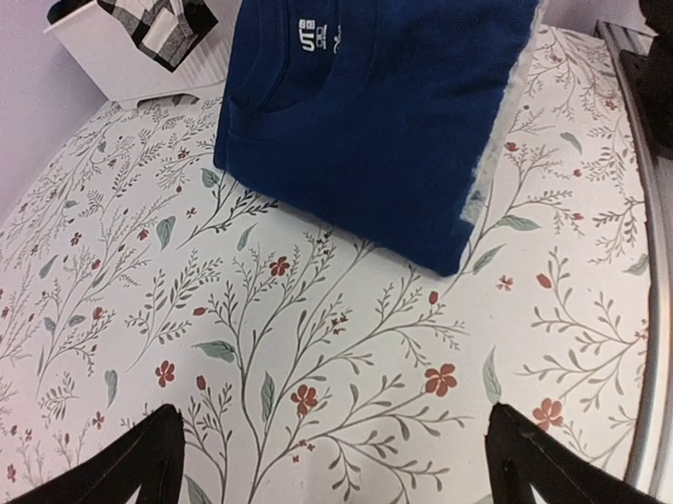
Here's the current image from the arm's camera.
Prompt: In order to align with the blue cloth at pixel (361, 130), should the arm translate left or right?
Response: right

Prompt: What forward distance along the gripper's pointing direction separates the fingertips from the floral cloth at pixel (332, 373)? Use m. Digits only.
Response: 0.078

Prompt: The gripper needs to line up with the floral cloth at pixel (332, 373); what side-to-side move does that take? Use m.
Response: left: 0.001

Prompt: Along the approach direction, how far is the blue cloth at pixel (361, 130) past the fingertips? Use m. Digits only.
Response: 0.140

